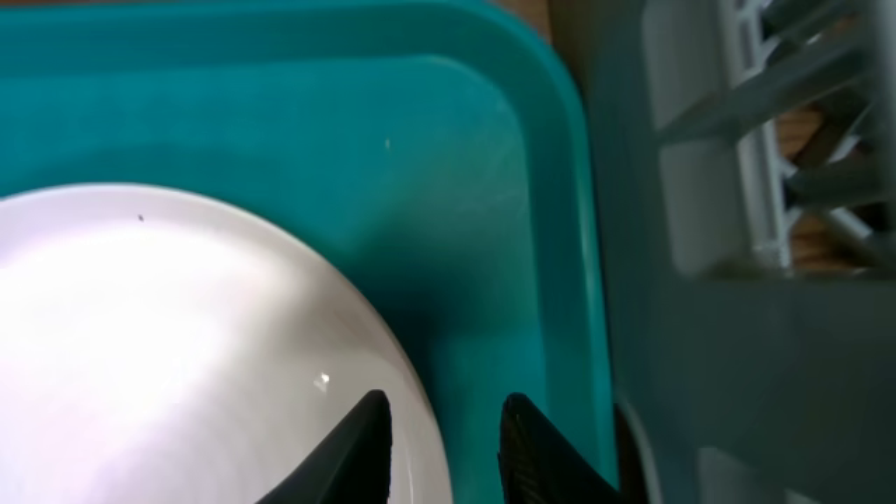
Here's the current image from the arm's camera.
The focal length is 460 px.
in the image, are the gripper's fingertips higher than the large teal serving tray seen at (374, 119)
no
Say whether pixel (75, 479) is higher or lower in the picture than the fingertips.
lower
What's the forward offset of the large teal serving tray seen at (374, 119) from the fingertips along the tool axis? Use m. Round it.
approximately 0.08 m
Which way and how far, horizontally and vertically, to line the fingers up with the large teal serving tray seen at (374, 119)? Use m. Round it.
left by 0.02 m; up by 0.05 m
